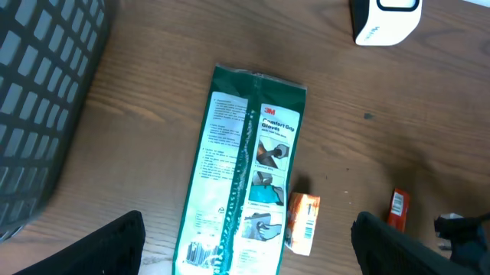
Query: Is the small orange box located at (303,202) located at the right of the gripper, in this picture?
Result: yep
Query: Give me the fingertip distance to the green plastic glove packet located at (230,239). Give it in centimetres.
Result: 23.6
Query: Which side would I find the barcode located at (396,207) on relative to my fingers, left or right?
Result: right
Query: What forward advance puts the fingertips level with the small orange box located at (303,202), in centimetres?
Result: 18.2
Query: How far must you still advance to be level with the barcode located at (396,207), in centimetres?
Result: 23.0
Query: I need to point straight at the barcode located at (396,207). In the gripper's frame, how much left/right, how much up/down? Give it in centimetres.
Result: right by 23.6; down by 19.7
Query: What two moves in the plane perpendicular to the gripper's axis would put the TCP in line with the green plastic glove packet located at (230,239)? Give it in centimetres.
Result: left by 2.0; down by 17.9
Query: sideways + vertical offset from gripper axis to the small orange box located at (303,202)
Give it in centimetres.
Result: right by 7.4; down by 14.6
